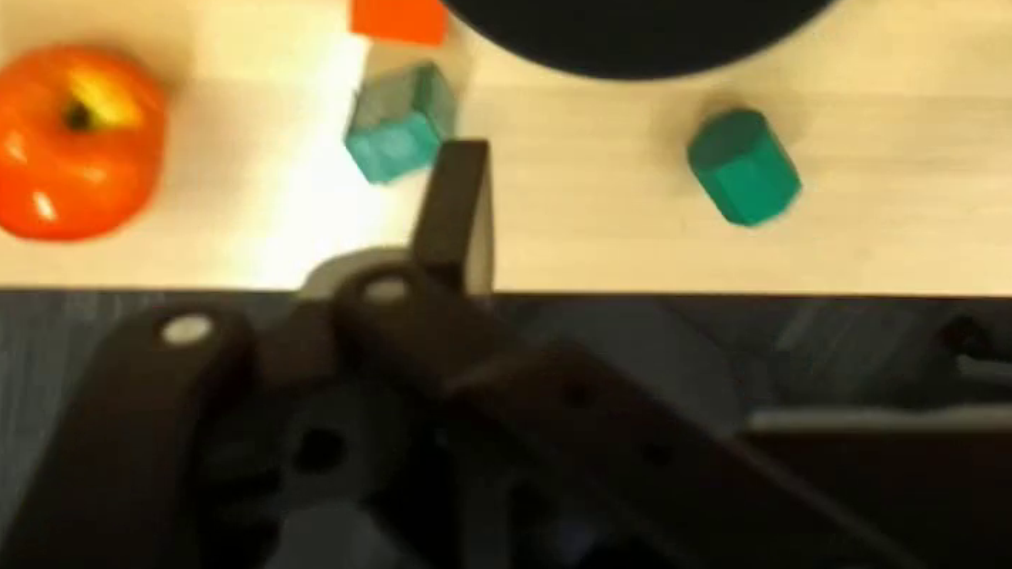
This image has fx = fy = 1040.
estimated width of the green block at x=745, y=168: 39 millimetres
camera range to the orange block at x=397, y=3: 402 millimetres
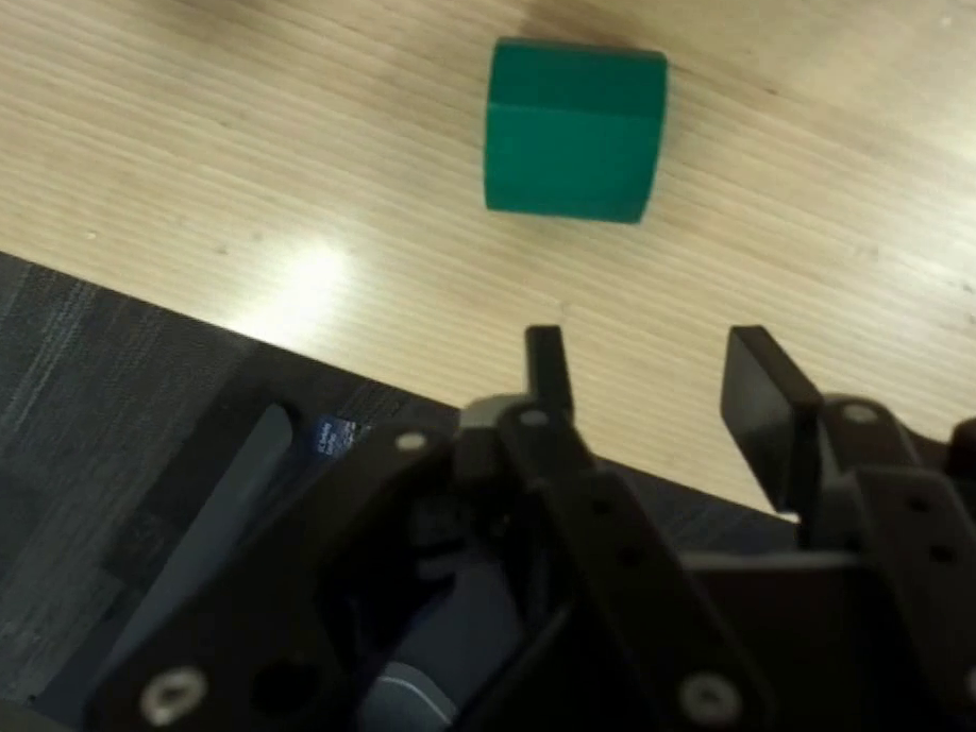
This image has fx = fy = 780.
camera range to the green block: 162 millimetres
